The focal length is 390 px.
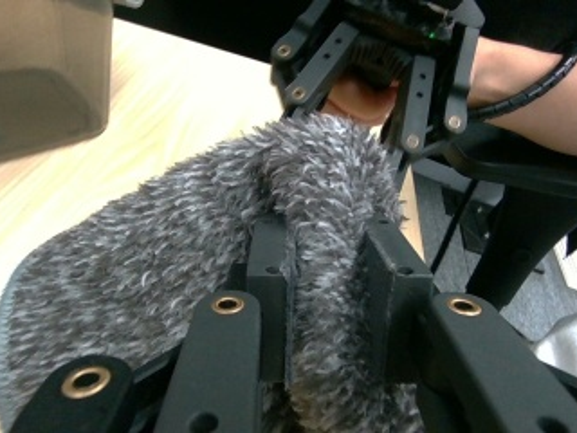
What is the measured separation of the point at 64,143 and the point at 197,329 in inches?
11.75

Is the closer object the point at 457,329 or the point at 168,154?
the point at 457,329

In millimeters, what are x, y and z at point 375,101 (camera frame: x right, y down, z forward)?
(51, -67, 228)

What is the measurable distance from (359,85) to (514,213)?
0.313 meters

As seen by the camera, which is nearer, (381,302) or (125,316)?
(381,302)

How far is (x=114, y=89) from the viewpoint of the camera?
0.375m

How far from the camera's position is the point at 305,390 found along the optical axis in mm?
84

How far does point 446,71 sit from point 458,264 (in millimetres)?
1251

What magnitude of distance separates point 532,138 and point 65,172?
1.310 feet

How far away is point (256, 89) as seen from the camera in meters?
0.442

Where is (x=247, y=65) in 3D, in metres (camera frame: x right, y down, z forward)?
(-0.050, -0.183, 0.476)

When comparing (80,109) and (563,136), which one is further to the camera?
(563,136)

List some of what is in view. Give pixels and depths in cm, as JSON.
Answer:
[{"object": "grey fabric", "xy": [329, 271], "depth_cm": 8.9}]

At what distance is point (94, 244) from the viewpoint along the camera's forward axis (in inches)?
4.72

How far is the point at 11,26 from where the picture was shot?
21.9cm

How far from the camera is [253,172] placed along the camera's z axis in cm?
11.2

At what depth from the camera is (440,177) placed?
1587mm

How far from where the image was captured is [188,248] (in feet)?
0.365
